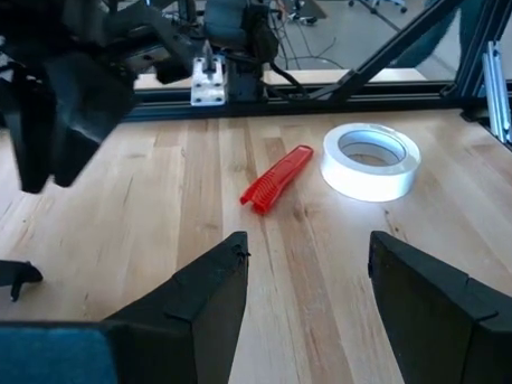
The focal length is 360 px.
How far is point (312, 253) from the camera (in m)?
0.350
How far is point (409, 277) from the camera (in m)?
0.080
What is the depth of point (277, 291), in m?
0.315
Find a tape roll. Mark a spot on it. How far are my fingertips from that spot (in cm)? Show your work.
Where the fingertips would meet: pixel (314, 248), depth ≈ 11.0 cm
Tape roll: pixel (369, 183), depth ≈ 39.9 cm
Forward = object depth − fingertip depth = 39.9 − 11.0 = 28.9 cm
Right of the fingertips ≈ 8.8 cm
Down from the fingertips ≈ -2.2 cm
Straight-line distance = √(forward² + right² + down²) = √(28.9² + 8.8² + (-2.2)²) = 30.3 cm
